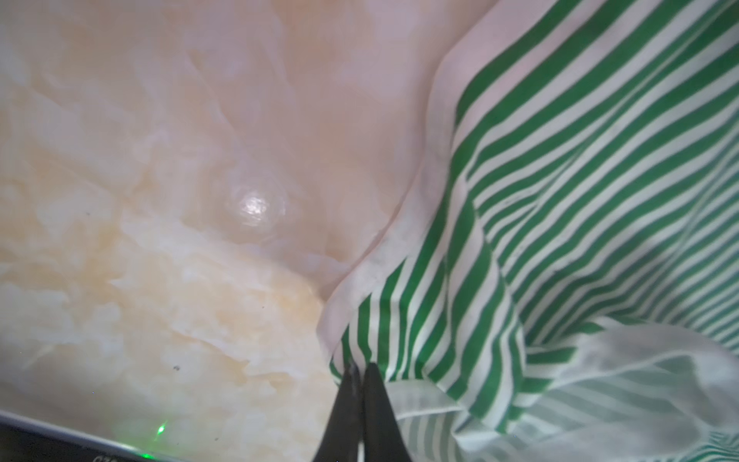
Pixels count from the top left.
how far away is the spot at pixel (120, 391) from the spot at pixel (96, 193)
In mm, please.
105
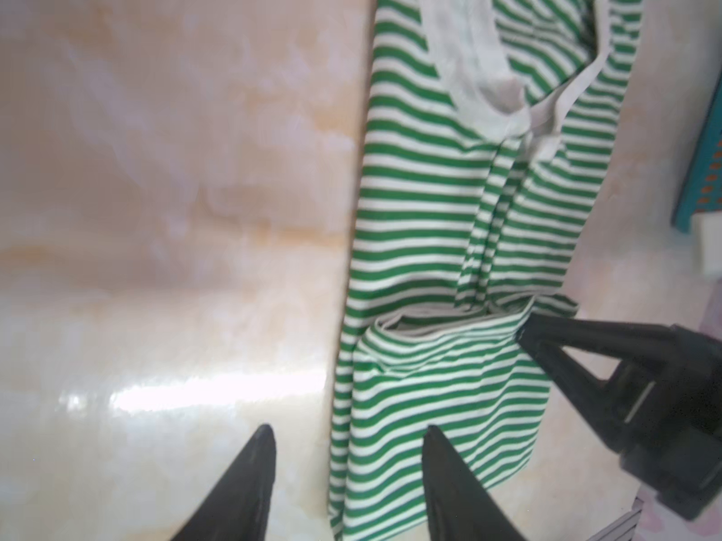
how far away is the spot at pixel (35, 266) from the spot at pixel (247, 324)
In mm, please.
74
